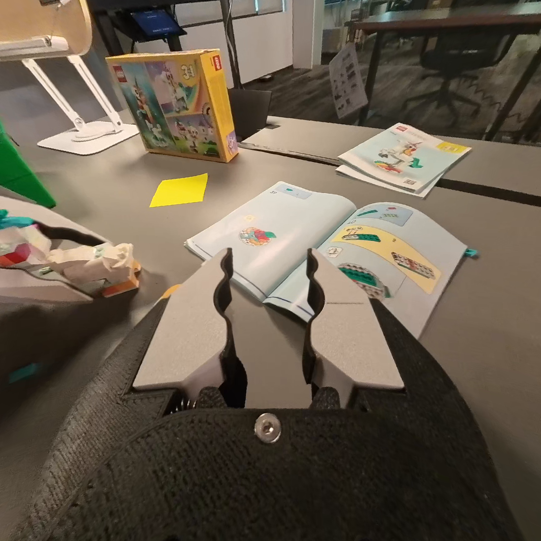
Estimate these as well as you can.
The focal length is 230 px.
**Pixel (217, 293) is how far from the white stand at (88, 128)?
(1) 75 cm (2) 50 cm**
(1) 75 cm

**Pixel (472, 397) is how far from pixel (363, 15)?
(1) 1430 cm (2) 660 cm (3) 304 cm**
(2) 660 cm

**Pixel (7, 95) is how far from pixel (83, 196)?
(1) 270 cm (2) 97 cm (3) 451 cm (4) 162 cm**
(1) 270 cm

**Pixel (89, 330) is how far from pixel (277, 49)?
(1) 125 cm (2) 331 cm (3) 540 cm (4) 204 cm**
(3) 540 cm

**distance camera pixel (83, 196)
(1) 37 cm (2) 80 cm**
(1) 37 cm

**What distance separates pixel (277, 49) from the camera?
(1) 394 cm (2) 266 cm**
(1) 394 cm

